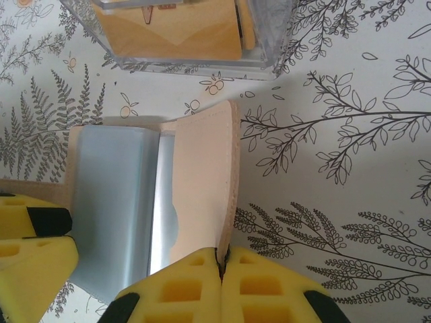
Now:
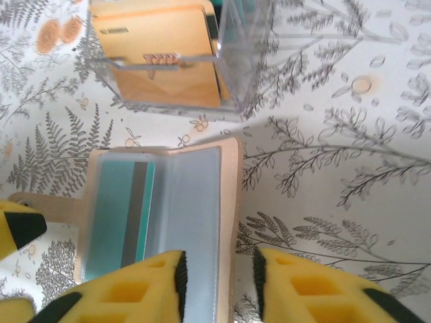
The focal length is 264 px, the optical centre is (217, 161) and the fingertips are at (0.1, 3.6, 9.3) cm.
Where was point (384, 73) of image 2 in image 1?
out of view
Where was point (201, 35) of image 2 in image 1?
out of view
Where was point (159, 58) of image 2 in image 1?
out of view
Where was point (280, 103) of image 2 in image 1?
[326, 52]
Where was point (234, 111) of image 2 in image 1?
[260, 65]
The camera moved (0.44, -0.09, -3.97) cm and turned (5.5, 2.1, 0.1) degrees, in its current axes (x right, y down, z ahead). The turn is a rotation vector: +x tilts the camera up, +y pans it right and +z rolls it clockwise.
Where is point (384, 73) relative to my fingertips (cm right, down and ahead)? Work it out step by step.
Match in image 1: out of view, so can't triangulate
Estimated depth: about 13.1 cm
Right of the camera = (x - centre x) * depth / focal length = (384 - 217) * 13.1 / 264 = 8.3 cm
Down from the camera = (y - centre y) * depth / focal length = (73 - 161) * 13.1 / 264 = -4.4 cm
Offset = (right, down, depth) - fingertips = (8.3, -4.4, 13.1) - (0.1, 3.6, 9.3) = (8.2, -8.0, 3.8) cm
Is that point where the fingertips would close? no
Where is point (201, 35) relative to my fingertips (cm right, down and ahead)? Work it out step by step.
Match in image 1: out of view, so can't triangulate
Estimated depth: about 13.6 cm
Right of the camera = (x - centre x) * depth / focal length = (201 - 217) * 13.6 / 264 = -0.8 cm
Down from the camera = (y - centre y) * depth / focal length = (35 - 161) * 13.6 / 264 = -6.5 cm
Offset = (right, down, depth) - fingertips = (-0.8, -6.5, 13.6) - (0.1, 3.6, 9.3) = (-0.9, -10.1, 4.3) cm
Is that point where the fingertips would close? no
